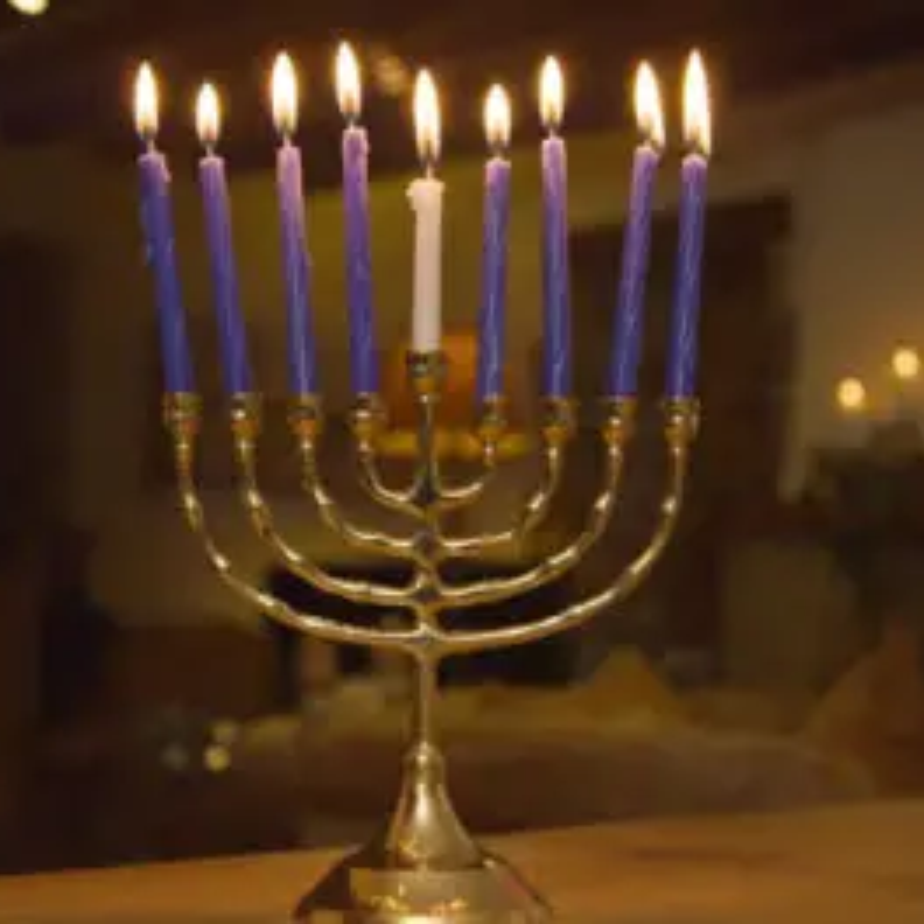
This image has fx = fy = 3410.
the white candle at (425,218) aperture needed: 0.8cm
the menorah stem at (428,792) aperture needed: 1.6cm
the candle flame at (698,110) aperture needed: 0.7cm
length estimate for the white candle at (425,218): 9.5cm
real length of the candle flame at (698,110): 3.6cm
